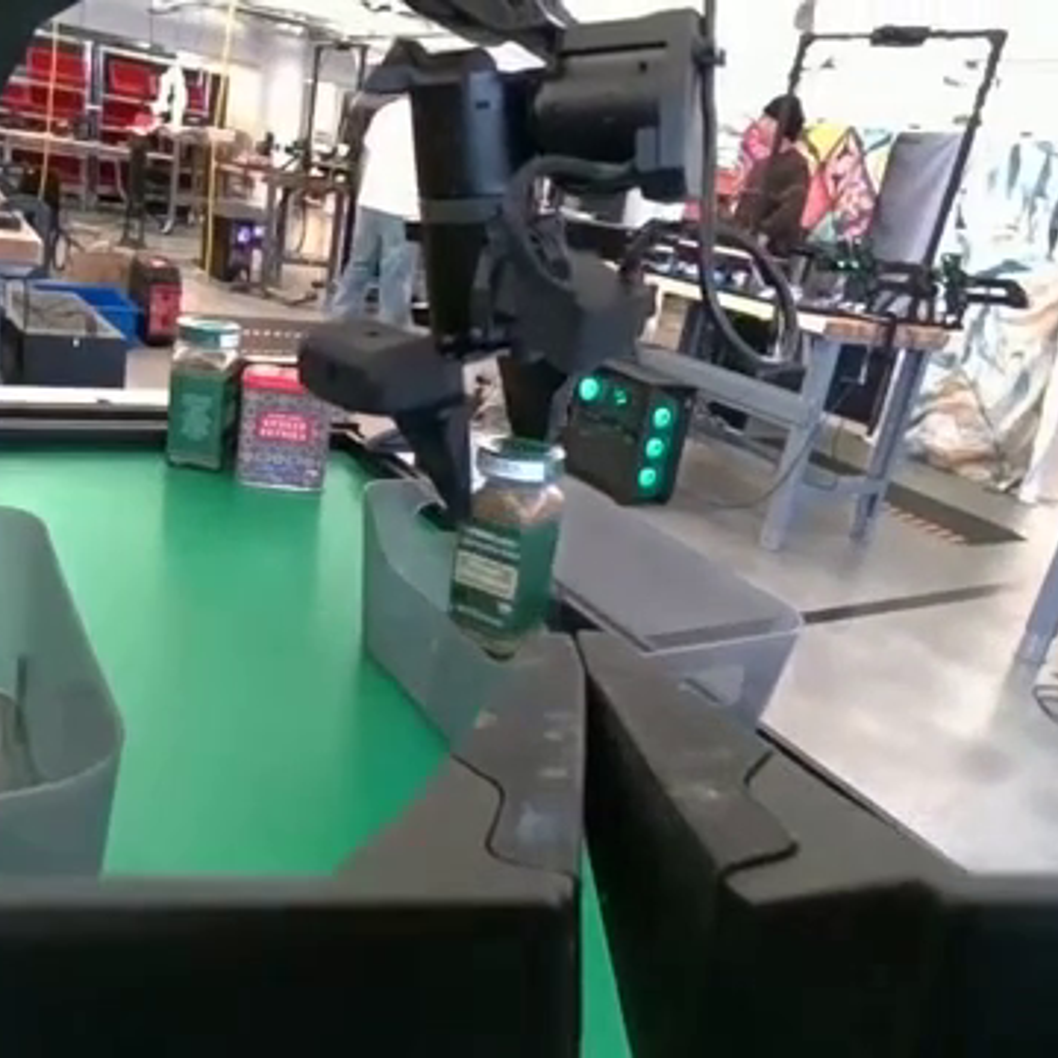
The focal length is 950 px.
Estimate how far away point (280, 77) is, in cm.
439.9
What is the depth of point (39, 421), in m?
0.740
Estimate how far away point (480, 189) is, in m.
0.429
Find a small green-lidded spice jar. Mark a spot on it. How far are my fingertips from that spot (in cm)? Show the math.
Where the fingertips would meet: at (561, 689), depth ≈ 10.9 cm
Small green-lidded spice jar: at (506, 536), depth ≈ 48.7 cm
Ahead = object depth - fingertip depth = 48.7 - 10.9 = 37.8 cm
Right of the fingertips ≈ 0.9 cm
Down from the fingertips ≈ -1.4 cm
Total distance = √(ahead² + right² + down²) = √(37.8² + 0.9² + (-1.4)²) = 37.8 cm
